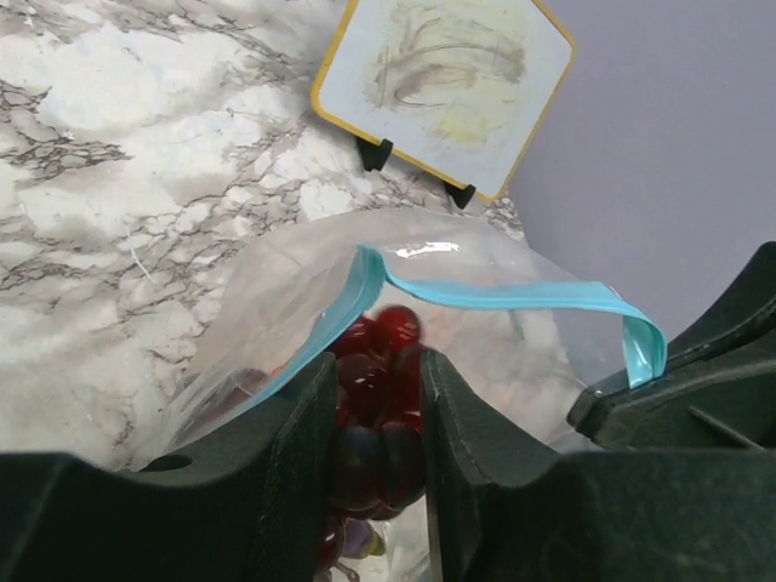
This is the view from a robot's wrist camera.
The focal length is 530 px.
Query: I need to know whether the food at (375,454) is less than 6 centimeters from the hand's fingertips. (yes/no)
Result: yes
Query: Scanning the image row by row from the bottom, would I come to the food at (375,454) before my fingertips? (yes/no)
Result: yes
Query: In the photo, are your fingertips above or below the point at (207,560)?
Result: above
